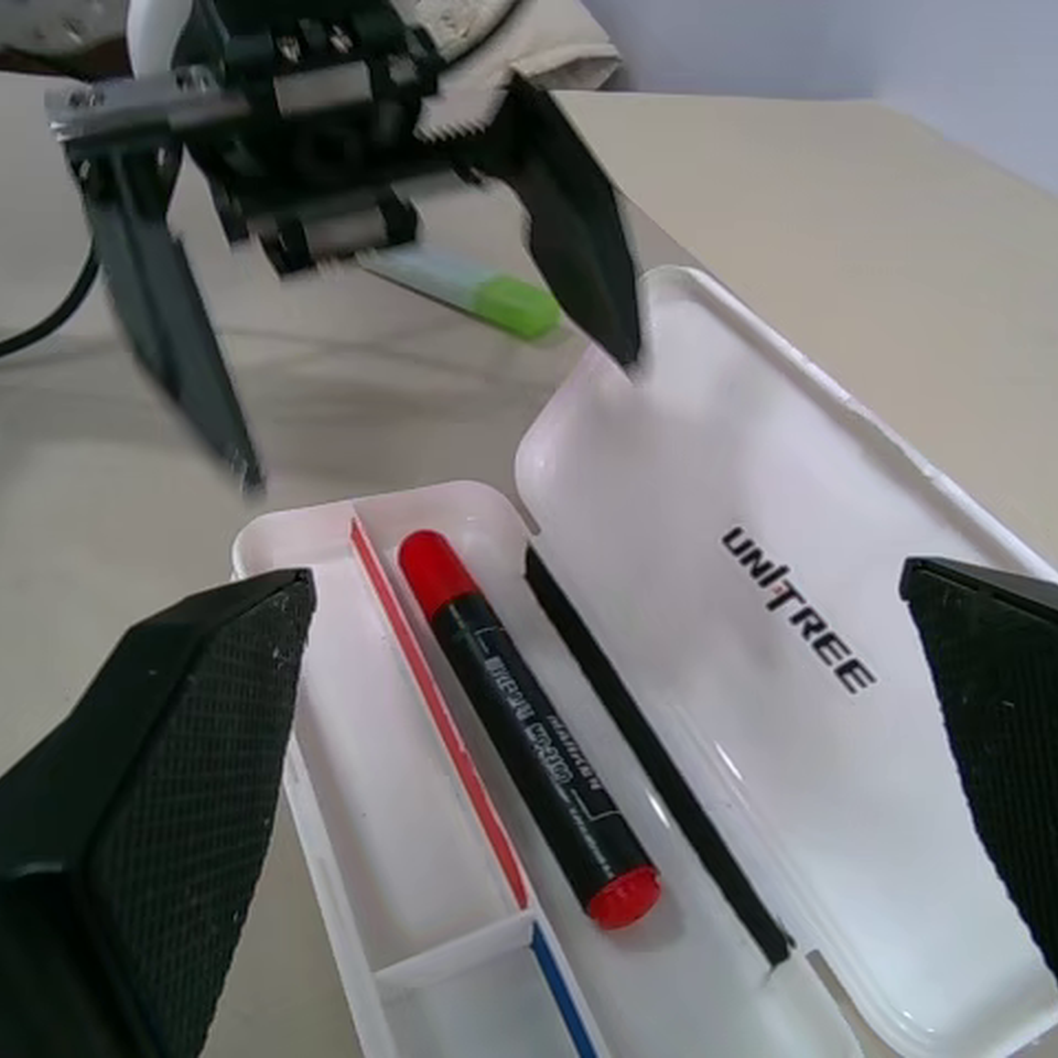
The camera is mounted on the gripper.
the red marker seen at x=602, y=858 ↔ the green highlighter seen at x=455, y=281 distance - 0.291m
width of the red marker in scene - 0.015m
